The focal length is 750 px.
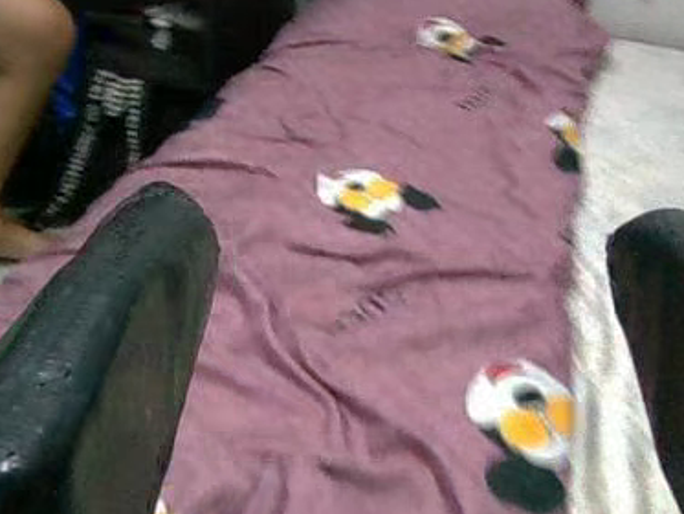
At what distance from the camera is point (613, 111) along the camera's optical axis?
104.4 centimetres

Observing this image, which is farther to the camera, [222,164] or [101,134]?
[101,134]

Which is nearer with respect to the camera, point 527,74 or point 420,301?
point 420,301

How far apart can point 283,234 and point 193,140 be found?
0.22 m

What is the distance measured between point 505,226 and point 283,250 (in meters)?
0.23

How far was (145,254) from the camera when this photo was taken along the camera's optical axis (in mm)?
79

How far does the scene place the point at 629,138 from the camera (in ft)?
3.20

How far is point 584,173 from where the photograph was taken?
892 millimetres

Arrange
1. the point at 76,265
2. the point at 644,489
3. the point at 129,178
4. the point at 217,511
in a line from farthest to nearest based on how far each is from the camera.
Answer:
the point at 129,178 > the point at 644,489 > the point at 217,511 > the point at 76,265

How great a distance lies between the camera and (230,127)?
885 mm

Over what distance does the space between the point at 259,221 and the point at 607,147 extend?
0.49 metres

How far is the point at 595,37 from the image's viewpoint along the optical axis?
114.4 centimetres

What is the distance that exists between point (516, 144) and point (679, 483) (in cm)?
82.2

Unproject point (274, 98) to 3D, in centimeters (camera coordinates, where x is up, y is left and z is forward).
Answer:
(20.4, 8.7, 94.6)

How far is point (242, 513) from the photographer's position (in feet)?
1.44

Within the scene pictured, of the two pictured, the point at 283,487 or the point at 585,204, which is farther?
the point at 585,204

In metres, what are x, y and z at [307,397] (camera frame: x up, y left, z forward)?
(-0.099, 0.025, 0.544)

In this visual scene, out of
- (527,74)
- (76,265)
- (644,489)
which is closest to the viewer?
(76,265)

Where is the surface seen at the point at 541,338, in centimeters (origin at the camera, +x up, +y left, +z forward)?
(-6.6, -16.4, 61.9)

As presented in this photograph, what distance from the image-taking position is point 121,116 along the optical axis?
1.20 meters

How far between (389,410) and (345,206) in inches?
10.96

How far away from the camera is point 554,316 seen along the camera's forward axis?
644mm

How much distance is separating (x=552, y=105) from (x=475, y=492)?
0.61m
